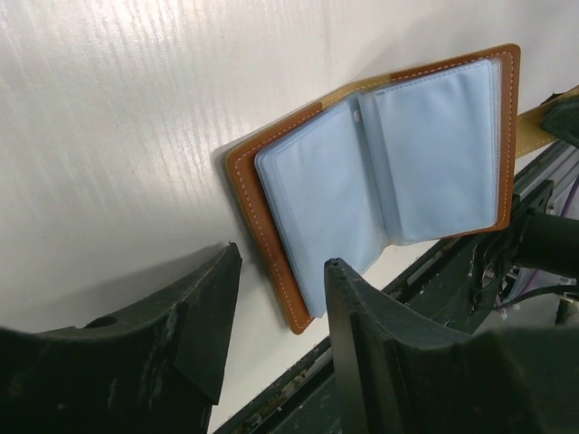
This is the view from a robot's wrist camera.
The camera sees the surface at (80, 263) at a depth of 11.4 cm.
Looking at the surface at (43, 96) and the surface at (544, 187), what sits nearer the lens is the surface at (43, 96).
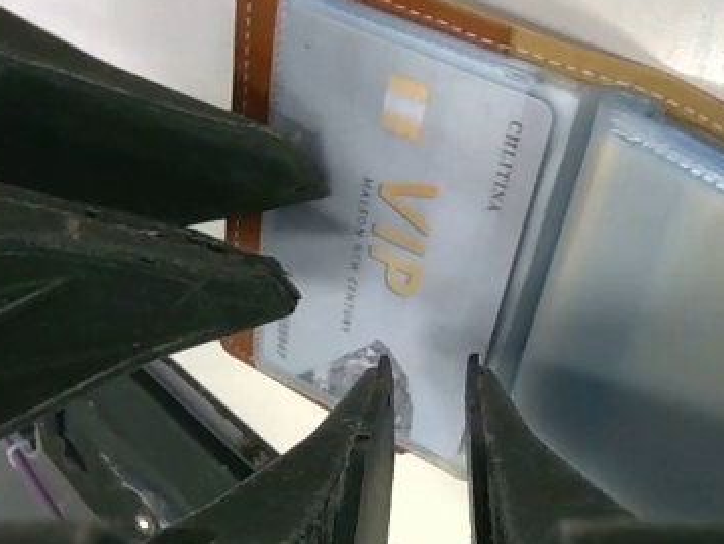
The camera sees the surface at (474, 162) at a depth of 14.1 cm.
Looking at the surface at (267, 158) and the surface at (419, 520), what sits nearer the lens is the surface at (267, 158).
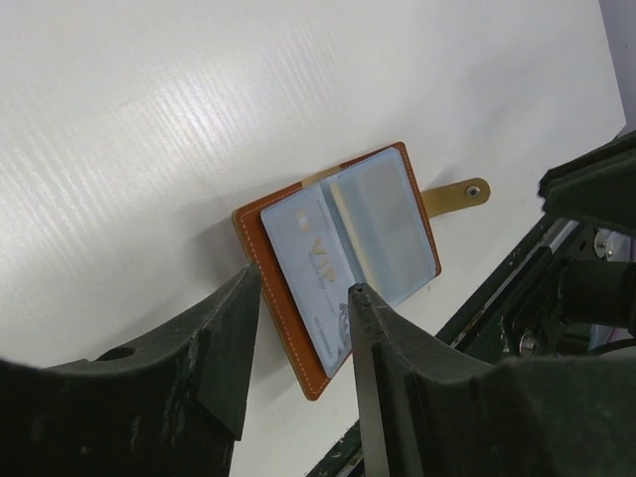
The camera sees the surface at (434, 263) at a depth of 28.2 cm.
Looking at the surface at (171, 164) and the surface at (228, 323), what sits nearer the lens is the surface at (228, 323).
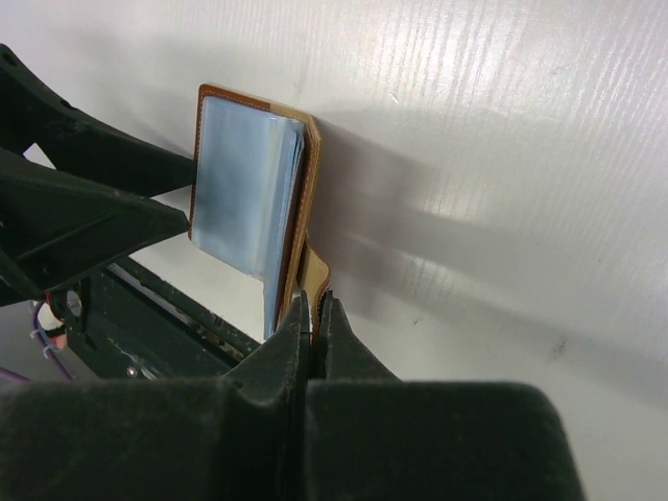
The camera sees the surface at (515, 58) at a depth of 15.2 cm.
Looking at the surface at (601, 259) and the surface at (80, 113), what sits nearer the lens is the surface at (601, 259).
